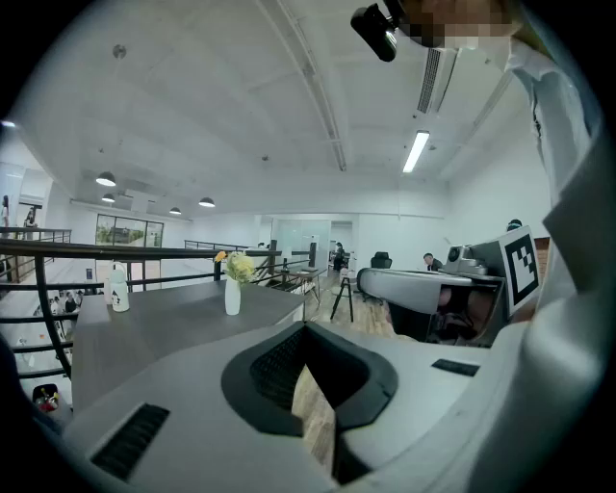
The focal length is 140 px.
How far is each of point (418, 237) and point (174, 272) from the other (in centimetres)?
907.5

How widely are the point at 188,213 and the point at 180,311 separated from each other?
6.958 m

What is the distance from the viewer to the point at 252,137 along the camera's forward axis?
2.808 meters

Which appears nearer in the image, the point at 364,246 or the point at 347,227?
the point at 364,246

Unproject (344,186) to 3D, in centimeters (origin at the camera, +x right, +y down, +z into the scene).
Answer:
(101.5, -167.4, 382.5)

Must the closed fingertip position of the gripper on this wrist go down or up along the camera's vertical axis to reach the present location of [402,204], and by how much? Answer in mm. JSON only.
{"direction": "up", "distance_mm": 1143}

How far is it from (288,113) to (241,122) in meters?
1.036

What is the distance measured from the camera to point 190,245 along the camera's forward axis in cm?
532.4

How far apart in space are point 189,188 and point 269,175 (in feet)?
11.893

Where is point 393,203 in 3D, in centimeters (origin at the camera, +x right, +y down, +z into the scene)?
(224.5, -111.7, 341.9)

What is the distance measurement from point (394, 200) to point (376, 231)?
3.112 feet

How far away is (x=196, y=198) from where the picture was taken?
5361mm

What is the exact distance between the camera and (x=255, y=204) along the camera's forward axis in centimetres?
465.8

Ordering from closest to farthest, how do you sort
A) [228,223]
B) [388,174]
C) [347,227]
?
[388,174] → [228,223] → [347,227]

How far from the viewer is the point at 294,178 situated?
425.1cm

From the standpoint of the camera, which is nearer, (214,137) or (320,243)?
(214,137)

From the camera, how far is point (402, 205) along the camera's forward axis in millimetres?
3337

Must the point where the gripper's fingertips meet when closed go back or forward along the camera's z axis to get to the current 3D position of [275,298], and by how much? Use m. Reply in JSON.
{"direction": "forward", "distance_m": 0.836}

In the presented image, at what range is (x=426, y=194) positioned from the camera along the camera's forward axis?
3110 millimetres

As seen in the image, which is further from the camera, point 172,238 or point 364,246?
point 172,238

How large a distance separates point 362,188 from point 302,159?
1.851m

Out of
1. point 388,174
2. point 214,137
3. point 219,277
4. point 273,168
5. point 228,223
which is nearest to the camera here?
point 219,277

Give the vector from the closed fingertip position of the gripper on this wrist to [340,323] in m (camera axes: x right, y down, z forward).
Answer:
(0.501, 1.158, 1.984)

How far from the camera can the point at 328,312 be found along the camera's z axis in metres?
2.460

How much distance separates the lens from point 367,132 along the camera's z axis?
2343mm

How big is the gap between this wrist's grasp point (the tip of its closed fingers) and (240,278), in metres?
0.621

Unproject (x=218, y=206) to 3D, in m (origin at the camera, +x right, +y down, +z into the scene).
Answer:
(-3.485, -1.555, 5.083)
